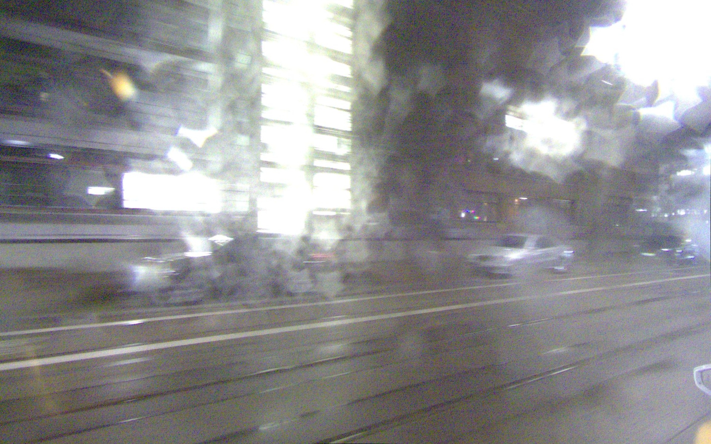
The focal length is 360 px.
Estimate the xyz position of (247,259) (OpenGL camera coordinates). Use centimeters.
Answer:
(-238, -72, -783)

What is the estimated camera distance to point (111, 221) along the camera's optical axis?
17.8 meters

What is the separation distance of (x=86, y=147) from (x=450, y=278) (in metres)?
17.6

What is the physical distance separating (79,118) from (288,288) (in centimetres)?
1465

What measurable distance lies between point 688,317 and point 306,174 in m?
16.2

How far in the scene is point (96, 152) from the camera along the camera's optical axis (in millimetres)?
17622

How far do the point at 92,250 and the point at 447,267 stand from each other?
1032cm

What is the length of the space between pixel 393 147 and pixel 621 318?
22.9 ft

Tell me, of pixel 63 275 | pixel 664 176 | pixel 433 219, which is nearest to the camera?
pixel 63 275

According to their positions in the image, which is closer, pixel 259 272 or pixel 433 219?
pixel 259 272

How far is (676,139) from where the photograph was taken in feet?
71.6

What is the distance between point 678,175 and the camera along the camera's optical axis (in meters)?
23.6

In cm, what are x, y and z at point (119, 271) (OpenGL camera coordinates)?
(-694, -129, -1058)

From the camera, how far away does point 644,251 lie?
19.0m

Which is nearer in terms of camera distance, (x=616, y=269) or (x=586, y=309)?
(x=586, y=309)

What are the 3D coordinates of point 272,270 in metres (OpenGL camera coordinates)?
(-1.92, -0.98, -8.19)

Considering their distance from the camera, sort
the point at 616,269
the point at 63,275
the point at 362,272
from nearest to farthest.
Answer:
the point at 63,275, the point at 362,272, the point at 616,269

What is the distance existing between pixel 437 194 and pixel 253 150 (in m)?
11.2

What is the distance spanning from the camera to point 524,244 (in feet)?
49.0

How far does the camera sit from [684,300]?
26.4ft

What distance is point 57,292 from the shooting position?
256 inches

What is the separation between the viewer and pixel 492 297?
8253mm
